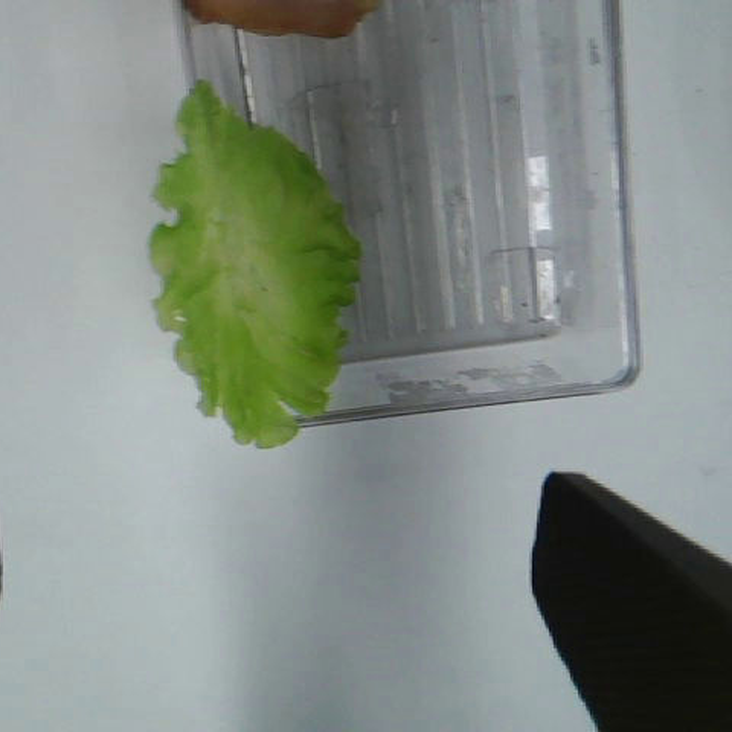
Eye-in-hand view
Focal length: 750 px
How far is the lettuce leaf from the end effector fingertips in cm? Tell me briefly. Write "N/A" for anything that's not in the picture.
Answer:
The distance from the fingertips to the lettuce leaf is 14.7 centimeters.
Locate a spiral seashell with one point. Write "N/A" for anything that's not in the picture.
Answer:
N/A
